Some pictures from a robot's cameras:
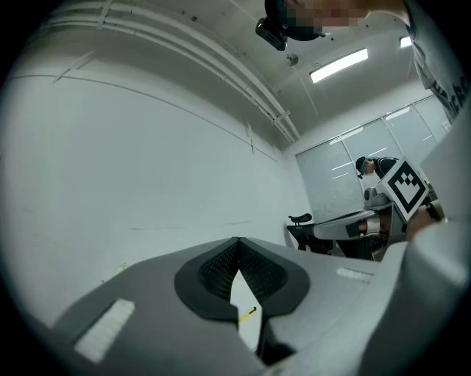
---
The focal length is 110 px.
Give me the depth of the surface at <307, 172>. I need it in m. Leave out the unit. 2.11
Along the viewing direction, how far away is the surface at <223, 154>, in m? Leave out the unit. 1.10
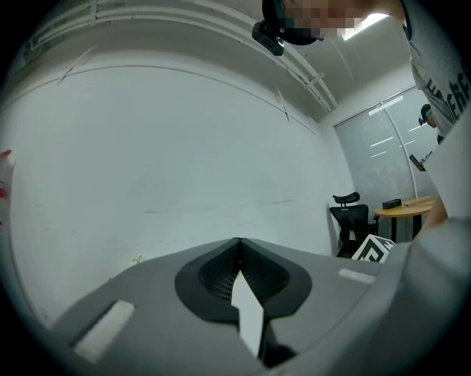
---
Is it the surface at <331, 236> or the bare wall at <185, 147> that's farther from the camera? surface at <331, 236>
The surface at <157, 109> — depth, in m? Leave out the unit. 0.48
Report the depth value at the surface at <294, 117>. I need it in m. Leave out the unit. 1.25
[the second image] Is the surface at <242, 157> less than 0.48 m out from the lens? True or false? False.
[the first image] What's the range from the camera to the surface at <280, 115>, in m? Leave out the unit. 1.67
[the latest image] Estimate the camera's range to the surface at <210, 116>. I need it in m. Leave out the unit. 0.64
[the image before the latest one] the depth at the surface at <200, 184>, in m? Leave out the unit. 0.82
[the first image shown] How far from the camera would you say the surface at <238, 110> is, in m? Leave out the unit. 1.69
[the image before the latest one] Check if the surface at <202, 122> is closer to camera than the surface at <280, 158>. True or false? True.
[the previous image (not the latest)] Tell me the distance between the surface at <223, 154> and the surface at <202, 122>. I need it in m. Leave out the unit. 0.41
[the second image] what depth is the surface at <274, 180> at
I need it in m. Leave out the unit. 0.79
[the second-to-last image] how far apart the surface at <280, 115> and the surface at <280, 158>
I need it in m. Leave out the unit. 0.94
